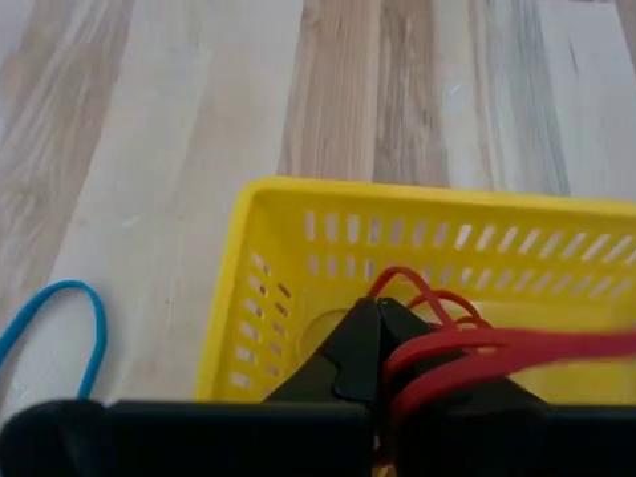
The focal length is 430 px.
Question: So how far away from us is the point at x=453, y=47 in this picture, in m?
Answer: Around 0.226 meters.

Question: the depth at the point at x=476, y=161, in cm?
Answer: 19.6 centimeters from the camera.

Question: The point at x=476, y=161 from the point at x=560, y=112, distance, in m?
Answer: About 0.054 meters apart.

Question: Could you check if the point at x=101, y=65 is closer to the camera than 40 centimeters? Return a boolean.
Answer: true

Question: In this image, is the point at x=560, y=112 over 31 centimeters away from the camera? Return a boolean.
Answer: false

